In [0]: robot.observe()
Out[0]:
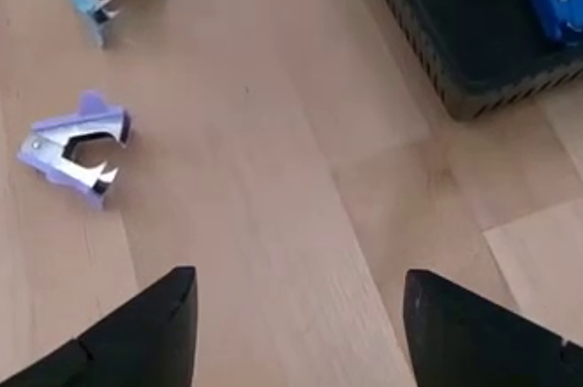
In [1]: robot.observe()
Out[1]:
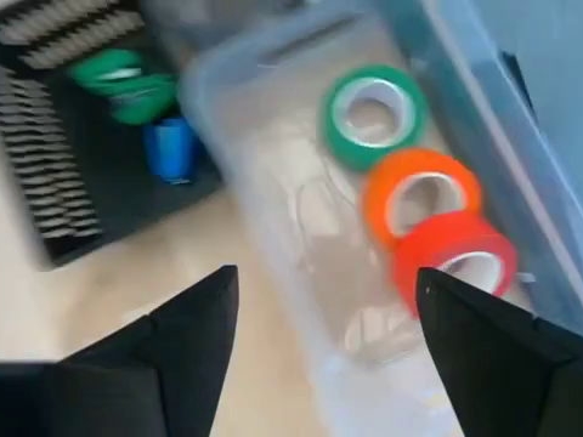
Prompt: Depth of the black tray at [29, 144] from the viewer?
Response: The black tray at [29, 144] appears at a camera distance of 23.6 cm.

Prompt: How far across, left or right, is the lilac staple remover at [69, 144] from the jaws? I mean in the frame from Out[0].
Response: The side offset from the fingertips to the lilac staple remover at [69, 144] works out to 9.4 cm left.

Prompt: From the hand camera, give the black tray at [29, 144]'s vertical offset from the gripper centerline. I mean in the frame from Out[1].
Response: In the gripper frame, the vertical correction needed to align with the black tray at [29, 144] is 1.4 cm up.

